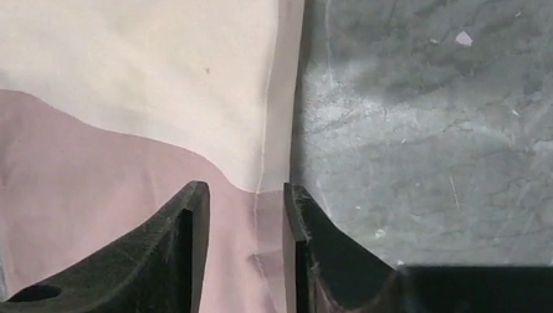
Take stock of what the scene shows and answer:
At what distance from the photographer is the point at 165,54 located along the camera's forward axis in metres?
0.181

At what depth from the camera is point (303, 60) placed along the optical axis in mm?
175

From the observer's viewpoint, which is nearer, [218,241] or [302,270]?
[302,270]

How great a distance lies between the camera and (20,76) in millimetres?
217

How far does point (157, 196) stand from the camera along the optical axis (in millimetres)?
228

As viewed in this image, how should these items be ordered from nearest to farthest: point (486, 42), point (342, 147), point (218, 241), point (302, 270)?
point (302, 270) < point (486, 42) < point (342, 147) < point (218, 241)

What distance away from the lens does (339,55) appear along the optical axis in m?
0.169

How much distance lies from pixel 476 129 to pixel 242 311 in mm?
125

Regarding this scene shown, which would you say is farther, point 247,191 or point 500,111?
point 247,191

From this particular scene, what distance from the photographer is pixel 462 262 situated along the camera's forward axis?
19.2cm

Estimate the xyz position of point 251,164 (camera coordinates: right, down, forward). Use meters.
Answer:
(-0.009, 0.003, 0.185)

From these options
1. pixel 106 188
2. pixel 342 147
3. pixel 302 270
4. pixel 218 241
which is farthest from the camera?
pixel 106 188

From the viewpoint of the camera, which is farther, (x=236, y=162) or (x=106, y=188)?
(x=106, y=188)

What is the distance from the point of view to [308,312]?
0.079 m

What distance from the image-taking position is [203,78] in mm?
179

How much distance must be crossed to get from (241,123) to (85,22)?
7.3cm

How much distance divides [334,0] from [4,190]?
189 millimetres

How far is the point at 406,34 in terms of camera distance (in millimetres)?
158

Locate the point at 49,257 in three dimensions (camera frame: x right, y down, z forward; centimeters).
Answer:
(-11.5, 5.1, 27.2)

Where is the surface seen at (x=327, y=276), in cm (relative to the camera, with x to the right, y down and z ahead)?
(0.8, 1.8, 8.2)

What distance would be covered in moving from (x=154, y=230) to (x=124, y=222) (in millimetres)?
144

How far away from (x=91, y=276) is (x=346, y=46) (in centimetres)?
11.1

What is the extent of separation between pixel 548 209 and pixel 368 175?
0.057 m
